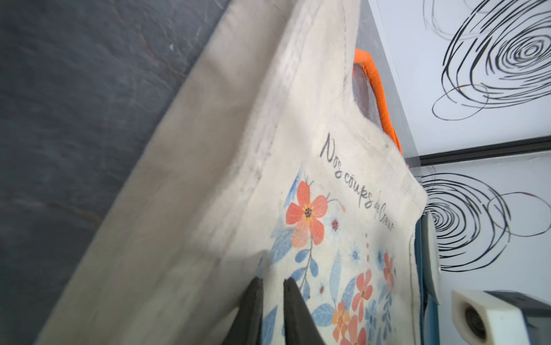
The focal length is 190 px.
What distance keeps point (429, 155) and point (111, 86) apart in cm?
92.3

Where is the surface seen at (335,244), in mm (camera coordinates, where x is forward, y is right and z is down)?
(149, 47, 51)

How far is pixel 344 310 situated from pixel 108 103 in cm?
19.2

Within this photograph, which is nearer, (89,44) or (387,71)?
(89,44)

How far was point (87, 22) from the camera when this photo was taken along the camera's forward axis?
0.063 metres

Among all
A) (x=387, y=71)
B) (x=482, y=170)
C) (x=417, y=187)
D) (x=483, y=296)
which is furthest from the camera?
(x=482, y=170)

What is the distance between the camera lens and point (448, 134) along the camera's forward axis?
0.633 meters

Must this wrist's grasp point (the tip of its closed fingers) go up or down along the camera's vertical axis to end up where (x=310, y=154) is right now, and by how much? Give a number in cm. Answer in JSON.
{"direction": "up", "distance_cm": 6.3}

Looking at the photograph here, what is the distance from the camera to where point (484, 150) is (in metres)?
0.632

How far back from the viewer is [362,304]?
0.176 m

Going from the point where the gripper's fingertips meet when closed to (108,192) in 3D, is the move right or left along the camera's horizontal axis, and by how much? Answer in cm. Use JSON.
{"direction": "left", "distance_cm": 5.4}

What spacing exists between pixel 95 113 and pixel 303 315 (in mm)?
94

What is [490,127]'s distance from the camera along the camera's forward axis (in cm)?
57.9

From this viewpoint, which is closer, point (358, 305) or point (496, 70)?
point (358, 305)

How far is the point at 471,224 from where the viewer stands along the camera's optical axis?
1.949 feet

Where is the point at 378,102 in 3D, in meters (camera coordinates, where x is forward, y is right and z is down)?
(0.301, 0.164, -0.105)

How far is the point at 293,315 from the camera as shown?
6.7cm

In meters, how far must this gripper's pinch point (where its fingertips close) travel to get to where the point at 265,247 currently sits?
0.017

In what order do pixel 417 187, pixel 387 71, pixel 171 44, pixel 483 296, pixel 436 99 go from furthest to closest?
1. pixel 436 99
2. pixel 387 71
3. pixel 417 187
4. pixel 483 296
5. pixel 171 44

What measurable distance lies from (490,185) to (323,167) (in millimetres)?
802

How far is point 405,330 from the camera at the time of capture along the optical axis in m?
0.240

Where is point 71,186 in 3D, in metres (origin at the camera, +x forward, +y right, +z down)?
(0.057, -0.060, 0.003)

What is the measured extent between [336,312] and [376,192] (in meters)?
0.114

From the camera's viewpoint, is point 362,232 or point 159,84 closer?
point 159,84

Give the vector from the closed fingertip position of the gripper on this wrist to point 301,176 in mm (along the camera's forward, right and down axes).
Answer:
(30, 18, -49)

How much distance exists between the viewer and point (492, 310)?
124mm

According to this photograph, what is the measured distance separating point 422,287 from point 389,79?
44.1 cm
